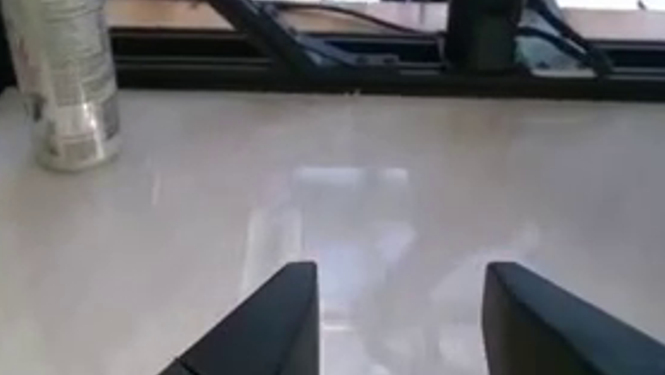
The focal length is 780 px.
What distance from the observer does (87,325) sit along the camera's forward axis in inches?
15.44

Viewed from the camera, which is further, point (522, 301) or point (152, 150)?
point (152, 150)

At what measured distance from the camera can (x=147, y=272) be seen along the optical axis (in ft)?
1.39

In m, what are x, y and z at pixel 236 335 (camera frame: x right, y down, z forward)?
(-0.010, 0.015, 0.081)

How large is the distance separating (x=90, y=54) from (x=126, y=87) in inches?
5.28

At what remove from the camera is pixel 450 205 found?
1.568 feet

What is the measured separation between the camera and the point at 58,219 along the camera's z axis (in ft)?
1.51

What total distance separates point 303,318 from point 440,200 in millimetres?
402

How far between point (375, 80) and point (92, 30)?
21.6 centimetres

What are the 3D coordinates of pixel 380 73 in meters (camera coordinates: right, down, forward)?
(0.036, -0.086, 0.580)

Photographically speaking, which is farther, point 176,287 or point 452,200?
point 452,200

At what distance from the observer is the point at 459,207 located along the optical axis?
1.560 ft

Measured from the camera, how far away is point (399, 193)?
0.49 metres

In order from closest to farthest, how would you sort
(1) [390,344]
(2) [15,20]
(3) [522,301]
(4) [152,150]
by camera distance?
(3) [522,301]
(1) [390,344]
(2) [15,20]
(4) [152,150]

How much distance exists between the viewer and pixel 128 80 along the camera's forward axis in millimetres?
589

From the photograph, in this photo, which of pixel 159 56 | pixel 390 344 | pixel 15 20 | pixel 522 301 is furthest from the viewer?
pixel 159 56

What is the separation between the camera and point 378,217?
18.40 inches

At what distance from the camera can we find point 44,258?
0.43 meters

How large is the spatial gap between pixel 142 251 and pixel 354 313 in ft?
0.41

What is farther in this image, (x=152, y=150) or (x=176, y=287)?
(x=152, y=150)

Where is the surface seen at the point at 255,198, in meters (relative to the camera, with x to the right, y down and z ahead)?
(-0.047, 0.006, 0.481)

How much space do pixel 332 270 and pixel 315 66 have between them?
0.20m

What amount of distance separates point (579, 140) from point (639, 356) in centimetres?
49.0
